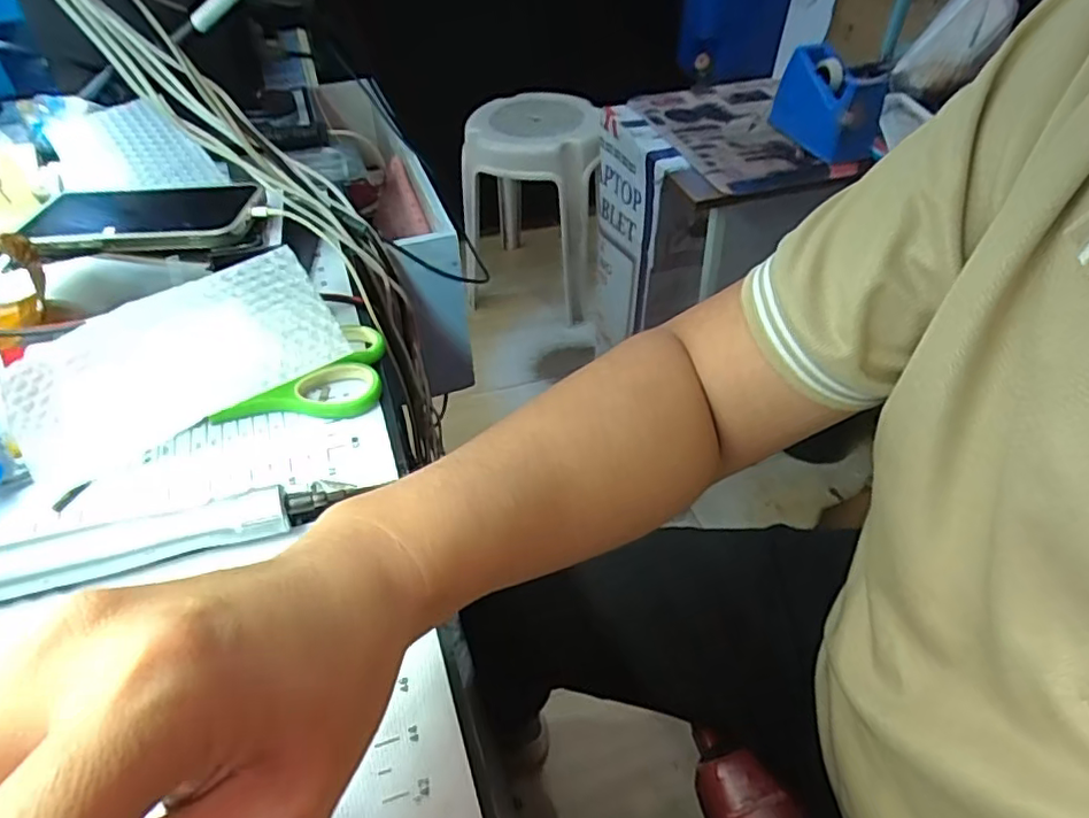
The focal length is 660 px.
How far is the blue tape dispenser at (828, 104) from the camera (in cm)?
77.8
